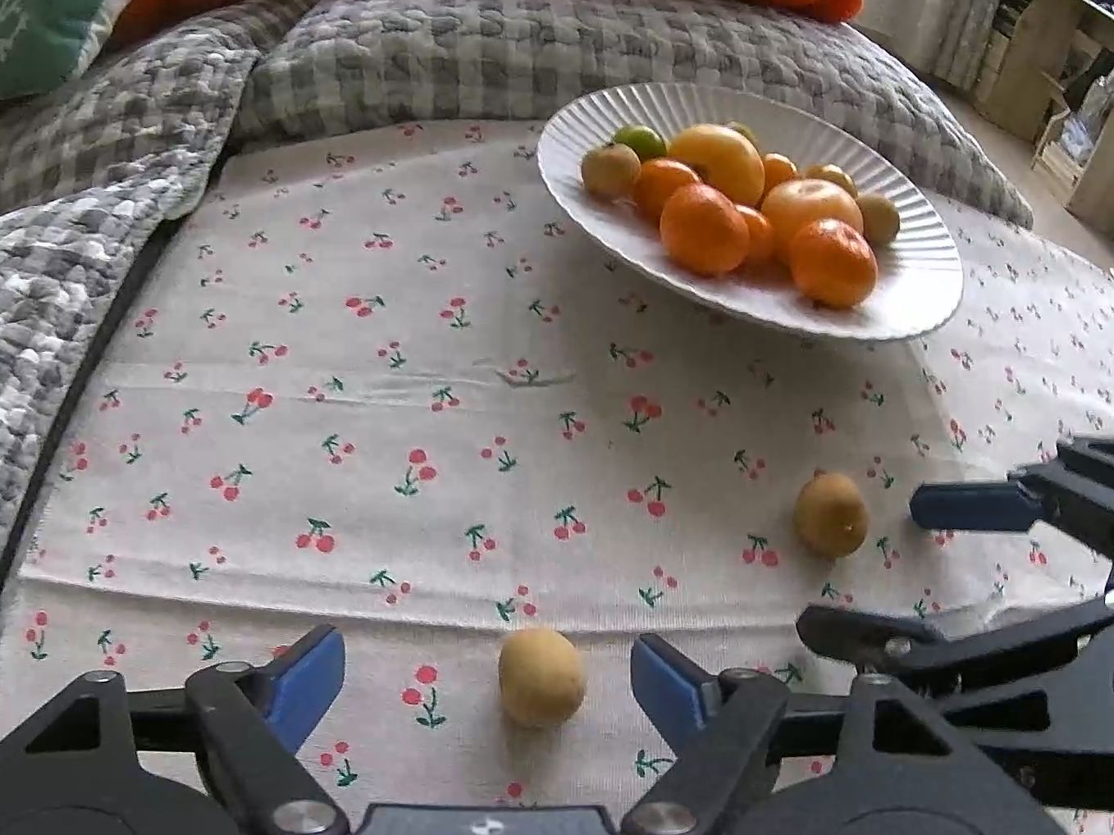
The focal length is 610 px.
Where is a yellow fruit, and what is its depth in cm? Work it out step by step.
Position in the image: (542, 677)
Edges: (498, 680), (585, 676)
Apparent size = √((585 − 498)² + (680 − 676)²) = 87 px
True size ≈ 2.4 cm
Depth = focal length × true size ÷ apparent size = 610 × 2.4 ÷ 87 = 16.8 cm
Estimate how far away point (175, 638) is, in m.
0.185
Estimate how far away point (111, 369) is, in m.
0.243
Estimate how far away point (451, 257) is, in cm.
26.8
